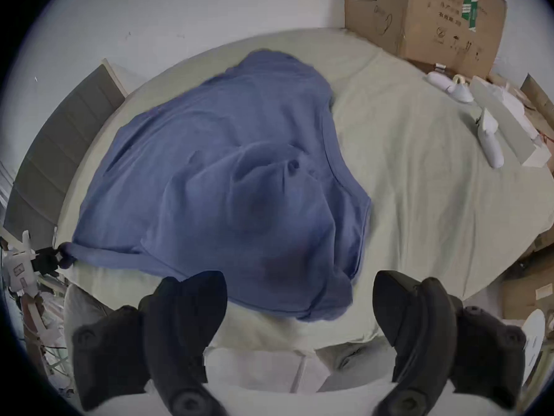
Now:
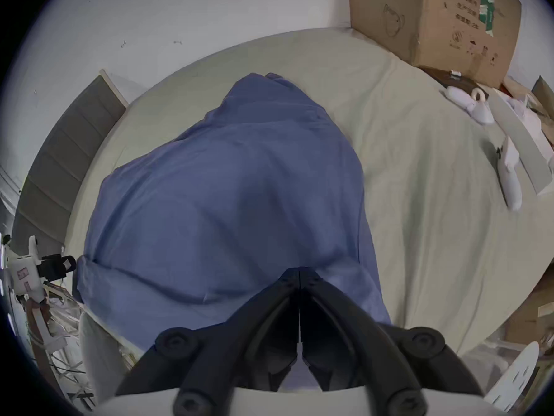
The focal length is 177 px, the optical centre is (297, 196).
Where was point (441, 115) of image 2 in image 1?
[421, 92]
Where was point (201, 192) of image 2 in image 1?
[202, 142]
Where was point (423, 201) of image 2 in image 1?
[403, 147]
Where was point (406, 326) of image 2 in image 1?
[402, 254]
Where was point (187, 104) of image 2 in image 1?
[190, 85]
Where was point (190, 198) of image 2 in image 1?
[191, 147]
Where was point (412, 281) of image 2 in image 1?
[400, 209]
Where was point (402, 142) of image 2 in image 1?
[383, 106]
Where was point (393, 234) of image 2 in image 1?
[377, 168]
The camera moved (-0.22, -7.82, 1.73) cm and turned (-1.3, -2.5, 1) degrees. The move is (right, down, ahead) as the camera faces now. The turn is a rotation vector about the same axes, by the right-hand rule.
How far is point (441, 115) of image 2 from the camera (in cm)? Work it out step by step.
Match in image 1: (421, 92)
Lens distortion: too large to triangulate
Estimated depth ≈ 24.0 cm
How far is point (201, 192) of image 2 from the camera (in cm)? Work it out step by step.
Match in image 1: (202, 142)
Lens distortion: too large to triangulate
Estimated depth ≈ 21.8 cm
